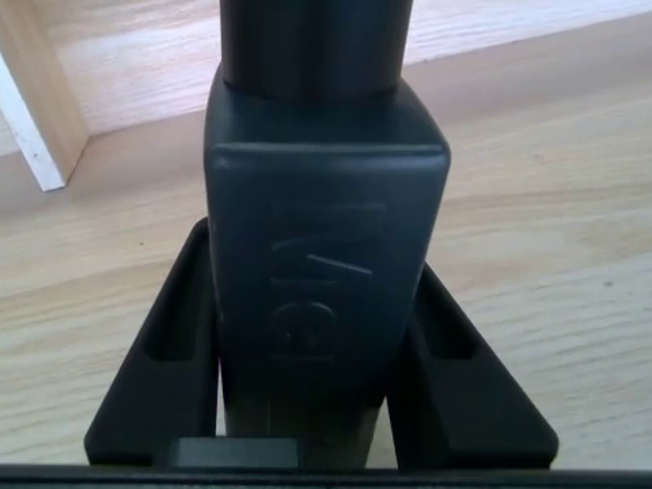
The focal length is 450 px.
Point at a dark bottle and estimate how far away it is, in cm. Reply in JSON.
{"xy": [326, 150], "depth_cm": 6.1}
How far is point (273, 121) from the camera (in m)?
0.07
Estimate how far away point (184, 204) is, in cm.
27.6
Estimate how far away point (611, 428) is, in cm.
12.7
